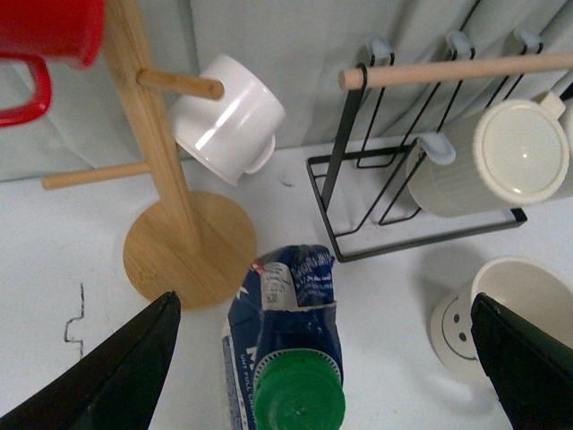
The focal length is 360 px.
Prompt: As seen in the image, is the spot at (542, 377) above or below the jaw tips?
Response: Below.

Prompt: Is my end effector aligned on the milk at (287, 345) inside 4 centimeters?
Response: Yes.

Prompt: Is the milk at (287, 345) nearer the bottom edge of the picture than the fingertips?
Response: Yes.

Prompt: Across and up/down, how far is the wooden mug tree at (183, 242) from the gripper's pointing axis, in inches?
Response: Left by 4.0 inches; down by 4.2 inches.

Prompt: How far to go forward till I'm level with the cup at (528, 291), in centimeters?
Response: Approx. 15.1 centimeters.

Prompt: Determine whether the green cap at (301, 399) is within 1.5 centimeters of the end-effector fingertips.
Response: No.

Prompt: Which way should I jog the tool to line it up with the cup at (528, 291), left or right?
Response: Right.

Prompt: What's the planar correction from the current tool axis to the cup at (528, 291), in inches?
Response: Right by 7.7 inches; down by 5.2 inches.

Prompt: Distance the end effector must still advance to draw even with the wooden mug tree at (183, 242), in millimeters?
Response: Approx. 189 millimeters.

